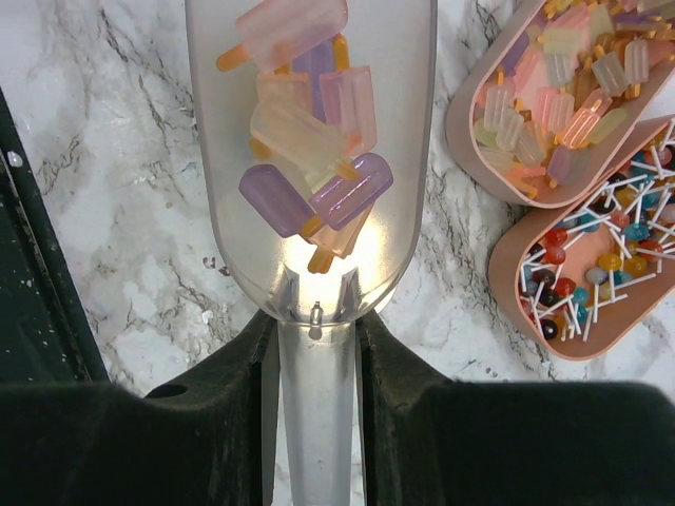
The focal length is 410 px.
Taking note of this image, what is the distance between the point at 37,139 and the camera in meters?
0.243

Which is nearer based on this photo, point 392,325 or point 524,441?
point 524,441

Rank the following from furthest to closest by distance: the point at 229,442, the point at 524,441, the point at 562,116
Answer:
the point at 562,116 > the point at 229,442 > the point at 524,441

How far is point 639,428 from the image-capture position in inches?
1.23

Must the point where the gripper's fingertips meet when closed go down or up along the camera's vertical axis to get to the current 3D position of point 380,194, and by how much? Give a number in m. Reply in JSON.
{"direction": "up", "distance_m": 0.038}

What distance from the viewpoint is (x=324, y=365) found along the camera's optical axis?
0.127m

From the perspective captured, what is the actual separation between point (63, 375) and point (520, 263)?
30.5 cm

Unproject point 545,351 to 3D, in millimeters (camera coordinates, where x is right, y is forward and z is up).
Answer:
(164, 328, -77)

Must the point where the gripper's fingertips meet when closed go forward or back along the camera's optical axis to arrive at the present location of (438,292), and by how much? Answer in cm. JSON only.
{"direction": "forward", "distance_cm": 15.5}

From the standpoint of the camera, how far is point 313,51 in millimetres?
111

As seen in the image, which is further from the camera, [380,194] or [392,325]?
[392,325]

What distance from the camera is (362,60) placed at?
113 mm

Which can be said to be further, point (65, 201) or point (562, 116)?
point (562, 116)

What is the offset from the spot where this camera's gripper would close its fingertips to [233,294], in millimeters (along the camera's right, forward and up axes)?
(-66, 129, -7)

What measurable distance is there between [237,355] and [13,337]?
247 mm

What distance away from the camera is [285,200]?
0.126m

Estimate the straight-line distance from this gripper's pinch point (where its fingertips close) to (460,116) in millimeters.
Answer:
170

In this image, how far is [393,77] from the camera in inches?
4.48

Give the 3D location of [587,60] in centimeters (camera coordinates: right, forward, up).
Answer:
(16.8, 27.8, 13.3)

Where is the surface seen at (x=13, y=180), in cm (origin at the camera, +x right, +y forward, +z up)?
(-19.8, 24.7, 4.5)

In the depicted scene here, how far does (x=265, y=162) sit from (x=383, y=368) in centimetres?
7.0

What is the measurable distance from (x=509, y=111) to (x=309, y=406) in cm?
23.3

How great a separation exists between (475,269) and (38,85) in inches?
12.01

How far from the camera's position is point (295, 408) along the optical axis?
0.129 m

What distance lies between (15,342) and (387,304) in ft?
0.799

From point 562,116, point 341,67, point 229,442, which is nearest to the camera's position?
point 229,442

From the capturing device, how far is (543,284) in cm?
29.7
